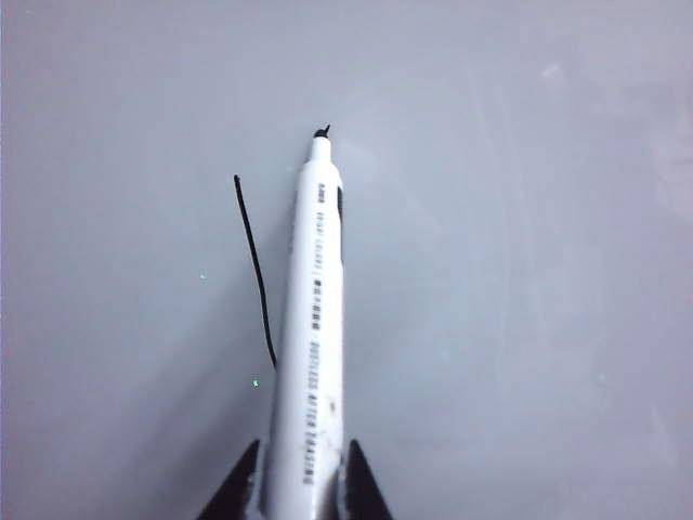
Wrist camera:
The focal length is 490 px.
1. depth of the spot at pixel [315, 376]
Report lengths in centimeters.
9.7 cm, roughly.
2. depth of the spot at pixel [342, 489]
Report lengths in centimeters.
8.2 cm, roughly.
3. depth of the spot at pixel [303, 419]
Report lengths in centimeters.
9.0 cm, roughly.
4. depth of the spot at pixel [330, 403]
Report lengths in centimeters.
9.5 cm, roughly.
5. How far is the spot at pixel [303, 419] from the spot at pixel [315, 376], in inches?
The distance is about 0.4 in.
